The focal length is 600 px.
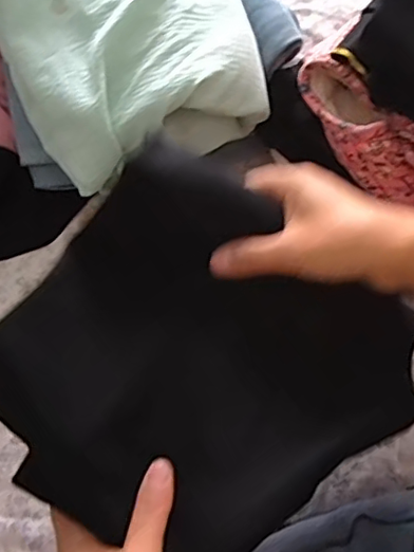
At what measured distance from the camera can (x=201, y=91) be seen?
17.49 inches

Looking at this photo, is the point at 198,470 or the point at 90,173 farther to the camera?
the point at 90,173

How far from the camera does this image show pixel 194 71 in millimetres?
437

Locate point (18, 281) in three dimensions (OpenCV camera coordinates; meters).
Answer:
(-0.170, 0.005, 0.534)

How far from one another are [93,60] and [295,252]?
0.218 metres

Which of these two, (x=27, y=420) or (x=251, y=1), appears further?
(x=251, y=1)

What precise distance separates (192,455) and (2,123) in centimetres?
36.0

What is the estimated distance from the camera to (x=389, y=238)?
340mm

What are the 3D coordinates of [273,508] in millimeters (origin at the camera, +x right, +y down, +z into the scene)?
(39, 137, 369)

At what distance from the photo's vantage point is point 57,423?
346 mm

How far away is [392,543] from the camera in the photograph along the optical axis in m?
0.392

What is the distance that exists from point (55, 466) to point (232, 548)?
0.111 meters

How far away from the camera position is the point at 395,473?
0.503 meters

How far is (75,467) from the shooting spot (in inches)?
13.61

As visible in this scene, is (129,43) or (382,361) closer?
(382,361)

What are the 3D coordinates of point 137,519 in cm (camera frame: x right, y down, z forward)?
(-3.9, 13.4, 34.2)

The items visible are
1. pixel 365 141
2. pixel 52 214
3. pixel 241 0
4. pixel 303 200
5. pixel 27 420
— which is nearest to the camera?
pixel 27 420

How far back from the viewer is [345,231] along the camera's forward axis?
0.353m

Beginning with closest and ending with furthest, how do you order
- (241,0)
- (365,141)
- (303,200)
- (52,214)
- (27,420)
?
(27,420) → (303,200) → (365,141) → (241,0) → (52,214)

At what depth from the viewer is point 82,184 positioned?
0.464 metres

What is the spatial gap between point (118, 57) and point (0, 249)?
0.687ft

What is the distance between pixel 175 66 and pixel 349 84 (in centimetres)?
13.4

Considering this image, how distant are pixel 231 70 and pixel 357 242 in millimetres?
186
